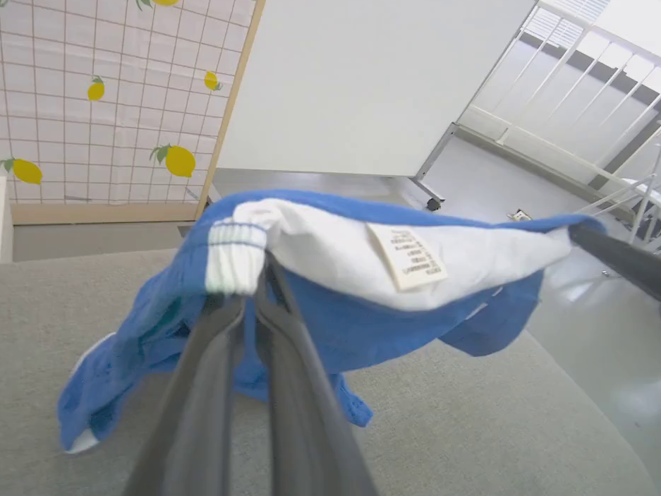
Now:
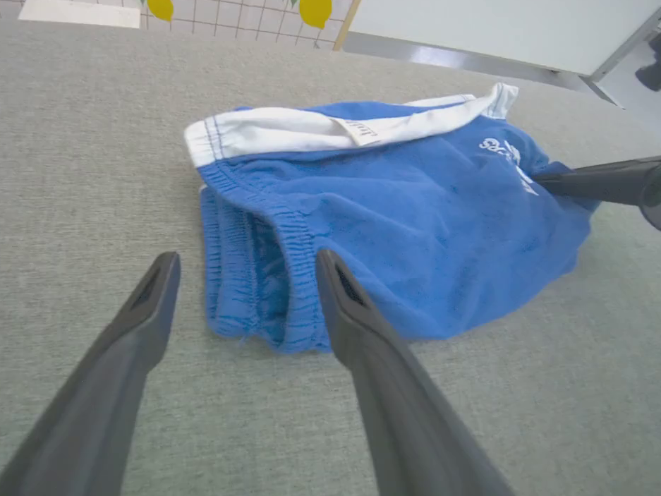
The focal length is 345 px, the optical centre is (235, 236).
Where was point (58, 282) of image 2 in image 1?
out of view
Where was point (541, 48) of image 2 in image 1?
[373, 163]
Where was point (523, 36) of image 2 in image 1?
[357, 156]
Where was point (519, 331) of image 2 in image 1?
out of view
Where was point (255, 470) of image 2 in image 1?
out of view
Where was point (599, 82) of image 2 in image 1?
[422, 180]
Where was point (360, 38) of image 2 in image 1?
[230, 172]
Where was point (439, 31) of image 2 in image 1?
[292, 160]
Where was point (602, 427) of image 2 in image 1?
out of view
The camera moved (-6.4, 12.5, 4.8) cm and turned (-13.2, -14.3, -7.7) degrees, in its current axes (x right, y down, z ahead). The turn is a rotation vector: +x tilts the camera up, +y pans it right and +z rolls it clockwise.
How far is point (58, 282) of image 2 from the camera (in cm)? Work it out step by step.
Match in image 1: out of view, so can't triangulate
Depth ≈ 15.6 cm
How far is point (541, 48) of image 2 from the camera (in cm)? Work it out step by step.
Match in image 1: (373, 163)
Lens distortion: too large to triangulate
Depth ≈ 111.5 cm
